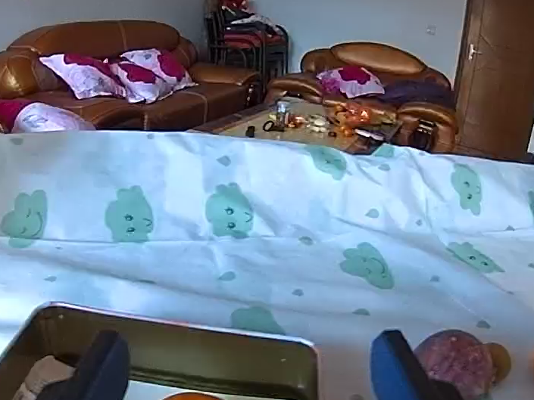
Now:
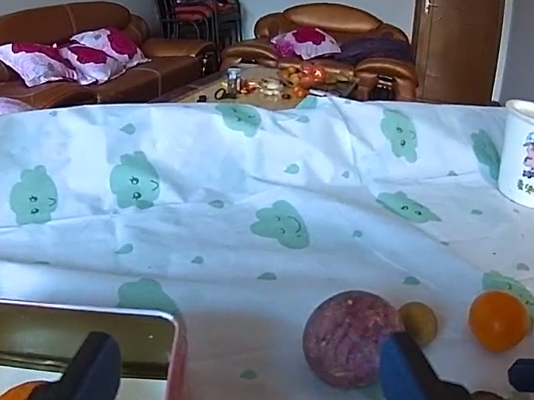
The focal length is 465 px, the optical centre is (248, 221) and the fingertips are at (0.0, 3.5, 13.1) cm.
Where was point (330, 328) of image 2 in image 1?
[438, 360]
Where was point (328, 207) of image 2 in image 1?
[406, 252]
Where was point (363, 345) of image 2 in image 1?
[463, 375]
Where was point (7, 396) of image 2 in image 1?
out of view
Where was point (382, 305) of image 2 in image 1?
[477, 343]
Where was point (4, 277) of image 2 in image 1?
[114, 292]
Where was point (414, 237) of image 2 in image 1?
[483, 285]
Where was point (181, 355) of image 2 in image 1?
[321, 378]
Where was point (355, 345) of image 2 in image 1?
[457, 375]
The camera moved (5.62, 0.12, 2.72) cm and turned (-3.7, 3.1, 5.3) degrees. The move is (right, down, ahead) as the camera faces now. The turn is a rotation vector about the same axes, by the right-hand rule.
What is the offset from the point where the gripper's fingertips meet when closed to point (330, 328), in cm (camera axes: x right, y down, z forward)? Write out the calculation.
Same point in image 1: (438, 360)
Lens distortion: too large to triangulate
Depth by eye ≈ 20.6 cm
Right of the camera ≈ 3.8 cm
Down from the camera ≈ 4.9 cm
From the fingertips = (right, down, depth) − fingertips = (3.8, 4.9, 20.6) − (0.0, 3.5, 13.1) = (3.8, 1.4, 7.5) cm
Between the fingers? no
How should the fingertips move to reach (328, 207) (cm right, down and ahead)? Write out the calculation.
Same point in image 1: (406, 252)
Lens distortion: too large to triangulate
Depth by eye ≈ 37.7 cm
Right of the camera = (x − centre x) × depth ÷ focal length = (328 − 248) × 37.7 ÷ 465 = 6.5 cm
Down from the camera = (y − centre y) × depth ÷ focal length = (207 − 221) × 37.7 ÷ 465 = -1.1 cm
From the fingertips = (right, down, depth) − fingertips = (6.5, -1.1, 37.7) − (0.0, 3.5, 13.1) = (6.5, -4.6, 24.6) cm
Between the fingers? no
